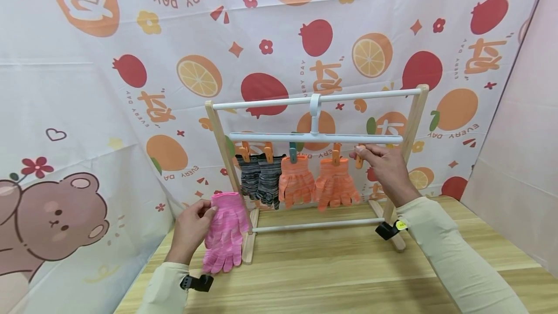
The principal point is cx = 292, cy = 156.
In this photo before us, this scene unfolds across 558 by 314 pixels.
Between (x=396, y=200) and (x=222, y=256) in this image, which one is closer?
(x=396, y=200)

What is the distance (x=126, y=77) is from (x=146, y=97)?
59 mm

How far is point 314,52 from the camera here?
472mm

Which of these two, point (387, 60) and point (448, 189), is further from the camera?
point (448, 189)

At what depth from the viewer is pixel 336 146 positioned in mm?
457

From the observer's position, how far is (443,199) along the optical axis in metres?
0.733

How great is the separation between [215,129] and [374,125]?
43.0 centimetres

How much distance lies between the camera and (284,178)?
1.656ft

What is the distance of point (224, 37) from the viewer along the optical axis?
0.436m

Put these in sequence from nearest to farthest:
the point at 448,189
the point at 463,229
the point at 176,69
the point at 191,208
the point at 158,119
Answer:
1. the point at 191,208
2. the point at 176,69
3. the point at 158,119
4. the point at 463,229
5. the point at 448,189

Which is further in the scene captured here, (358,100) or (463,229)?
(463,229)

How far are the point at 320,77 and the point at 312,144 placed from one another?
200mm

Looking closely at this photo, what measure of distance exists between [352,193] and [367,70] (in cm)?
34.1

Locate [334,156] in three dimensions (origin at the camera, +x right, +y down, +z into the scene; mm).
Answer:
(93, 0, 450)

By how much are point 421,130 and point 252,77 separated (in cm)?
53.0

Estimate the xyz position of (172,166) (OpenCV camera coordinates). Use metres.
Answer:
(-0.356, 0.035, 0.611)

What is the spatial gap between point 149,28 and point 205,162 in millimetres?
366

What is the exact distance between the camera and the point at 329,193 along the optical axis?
1.727ft

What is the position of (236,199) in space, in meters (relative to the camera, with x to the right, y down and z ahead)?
(-0.137, 0.115, 0.501)

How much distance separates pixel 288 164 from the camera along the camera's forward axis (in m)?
0.488

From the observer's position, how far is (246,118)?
21.32 inches

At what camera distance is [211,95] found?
50.6 cm

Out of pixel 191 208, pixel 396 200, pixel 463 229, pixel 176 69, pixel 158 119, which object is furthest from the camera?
pixel 463 229
